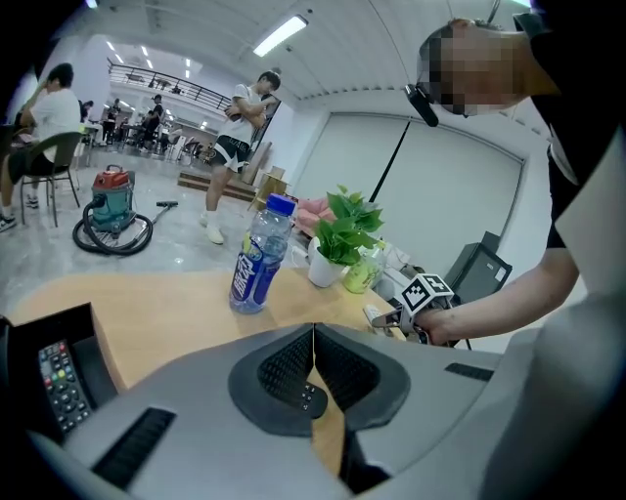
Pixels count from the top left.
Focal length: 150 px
Of the point at (431,187) and the point at (265,309), the one sitting further away is the point at (431,187).
The actual distance between the point at (402,351) and the point at (324,161) is close to 3.18 m.
The distance separating the point at (225,198) and the point at (248,139) is roughly 1.84 m.
